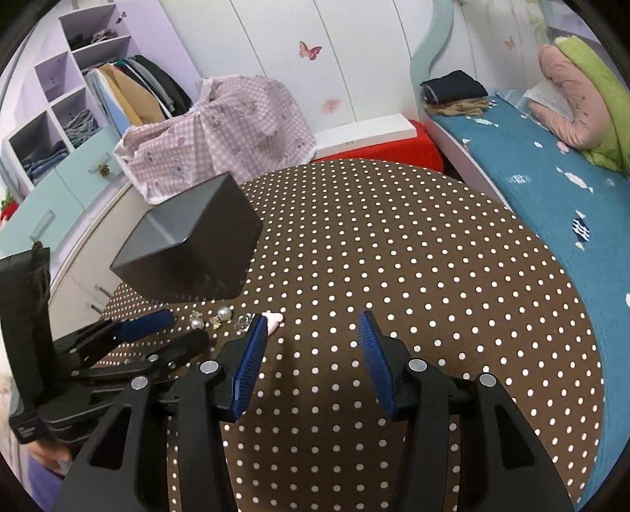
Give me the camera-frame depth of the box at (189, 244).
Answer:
Somewhere near 15.2 cm.
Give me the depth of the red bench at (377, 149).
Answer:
Somewhere near 102.2 cm.
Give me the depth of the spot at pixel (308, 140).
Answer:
Somewhere near 111.3 cm.
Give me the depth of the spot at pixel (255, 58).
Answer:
Somewhere near 96.5 cm.
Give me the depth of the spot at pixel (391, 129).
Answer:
Somewhere near 101.9 cm.
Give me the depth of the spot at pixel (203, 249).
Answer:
Somewhere near 16.3 cm.
